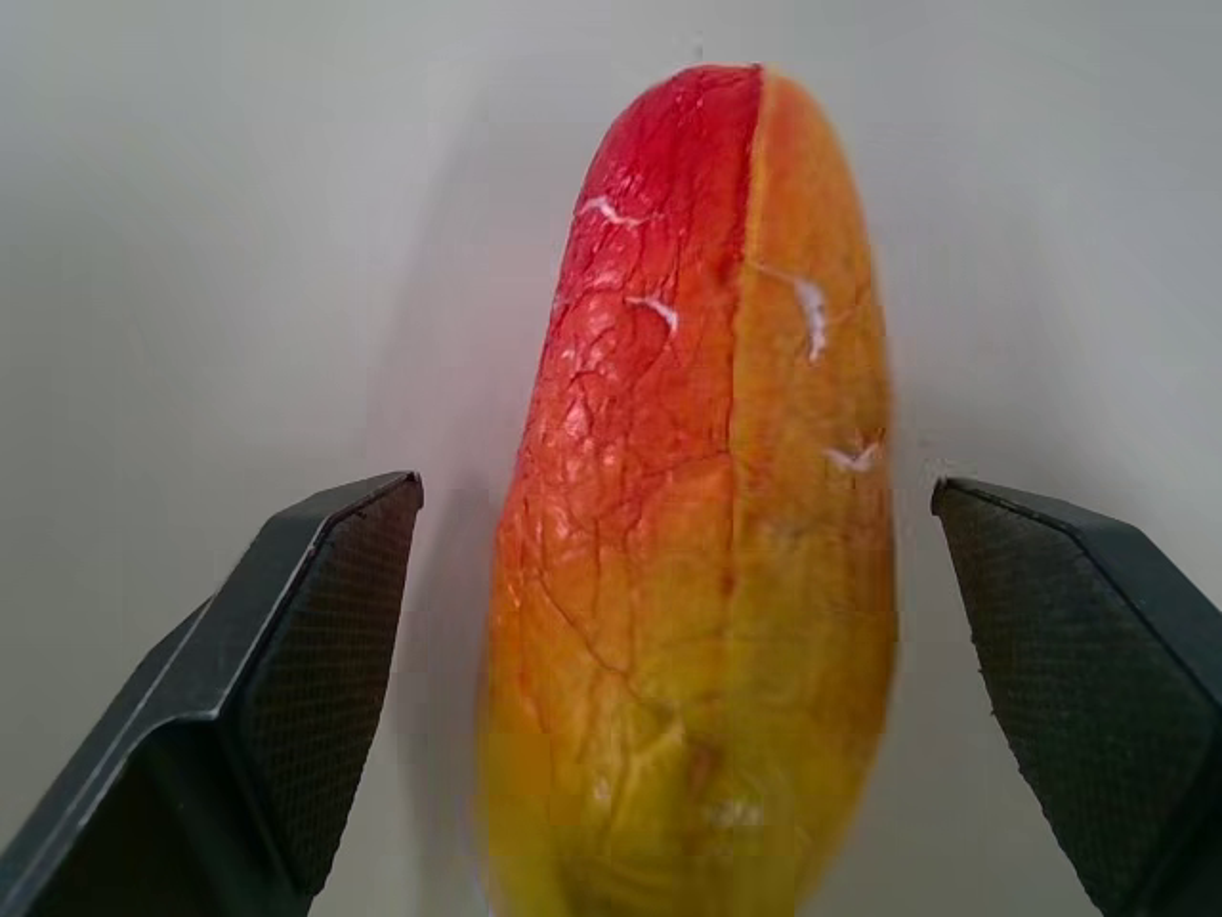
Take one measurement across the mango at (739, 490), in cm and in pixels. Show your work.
Physical size ≈ 4.1 cm
Opposite edges: (508, 490), (890, 490)
Apparent size = 890 − 508 = 382 px
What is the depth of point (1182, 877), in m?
0.061
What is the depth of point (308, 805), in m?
0.066
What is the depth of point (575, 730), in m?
0.066
